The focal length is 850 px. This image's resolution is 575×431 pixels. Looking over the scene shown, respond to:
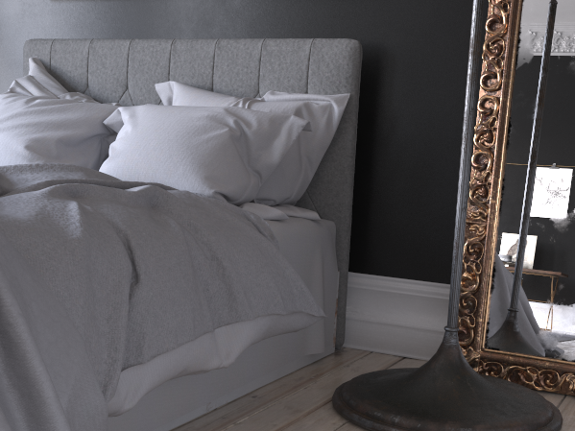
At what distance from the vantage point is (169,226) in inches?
97.7

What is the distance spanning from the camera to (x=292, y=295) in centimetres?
272

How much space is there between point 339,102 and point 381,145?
282 millimetres

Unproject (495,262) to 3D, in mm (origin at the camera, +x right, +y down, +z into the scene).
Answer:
(796, 179, 3220)

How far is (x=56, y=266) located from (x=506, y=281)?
185 cm

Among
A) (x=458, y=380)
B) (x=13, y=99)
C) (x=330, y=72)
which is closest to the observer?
(x=458, y=380)

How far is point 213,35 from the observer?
3.95 meters

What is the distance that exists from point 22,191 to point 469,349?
172 centimetres

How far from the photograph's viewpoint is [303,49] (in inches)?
141

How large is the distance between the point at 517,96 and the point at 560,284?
2.37 ft

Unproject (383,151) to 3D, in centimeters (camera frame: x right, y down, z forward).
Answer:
(40, -27, 360)

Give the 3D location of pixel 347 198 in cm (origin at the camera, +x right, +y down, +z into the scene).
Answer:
(25, -7, 353)

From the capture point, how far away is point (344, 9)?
3647mm

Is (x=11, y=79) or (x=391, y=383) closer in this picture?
(x=391, y=383)

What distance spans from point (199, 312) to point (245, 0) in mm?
1949

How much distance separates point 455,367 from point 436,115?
3.81ft

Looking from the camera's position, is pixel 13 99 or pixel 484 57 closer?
pixel 484 57

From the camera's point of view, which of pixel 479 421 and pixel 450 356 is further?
pixel 450 356

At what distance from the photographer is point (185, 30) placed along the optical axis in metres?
4.02

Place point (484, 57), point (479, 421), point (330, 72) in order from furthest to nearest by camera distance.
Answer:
point (330, 72) > point (484, 57) > point (479, 421)

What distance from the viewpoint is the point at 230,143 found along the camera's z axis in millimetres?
3191

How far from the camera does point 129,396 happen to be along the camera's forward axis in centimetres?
209

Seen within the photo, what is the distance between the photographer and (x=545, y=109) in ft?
10.4
